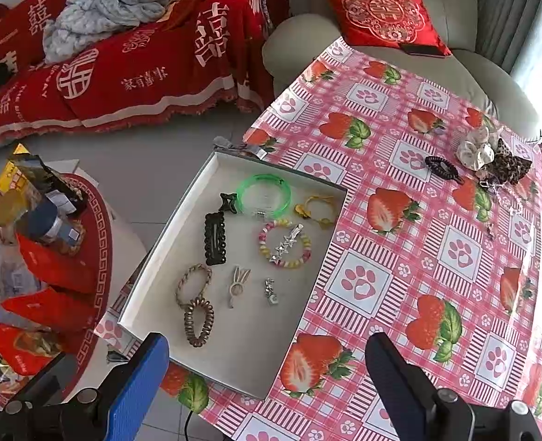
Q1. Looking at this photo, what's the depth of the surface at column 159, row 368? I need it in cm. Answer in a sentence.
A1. The distance between the lens and the surface at column 159, row 368 is 10.0 cm.

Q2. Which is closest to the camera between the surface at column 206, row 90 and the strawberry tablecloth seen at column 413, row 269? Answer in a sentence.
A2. Of the surface at column 206, row 90 and the strawberry tablecloth seen at column 413, row 269, the shallower in depth is the strawberry tablecloth seen at column 413, row 269.

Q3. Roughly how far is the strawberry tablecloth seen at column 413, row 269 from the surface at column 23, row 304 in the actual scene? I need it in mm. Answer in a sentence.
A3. The Euclidean distance from the strawberry tablecloth seen at column 413, row 269 to the surface at column 23, row 304 measures 693 mm.

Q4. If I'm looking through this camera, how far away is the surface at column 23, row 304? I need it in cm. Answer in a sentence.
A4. The distance between the lens and the surface at column 23, row 304 is 38.6 cm.

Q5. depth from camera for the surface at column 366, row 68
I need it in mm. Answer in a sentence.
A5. The estimated depth of the surface at column 366, row 68 from the camera is 580 mm.

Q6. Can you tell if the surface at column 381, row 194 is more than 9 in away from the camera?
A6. Yes.

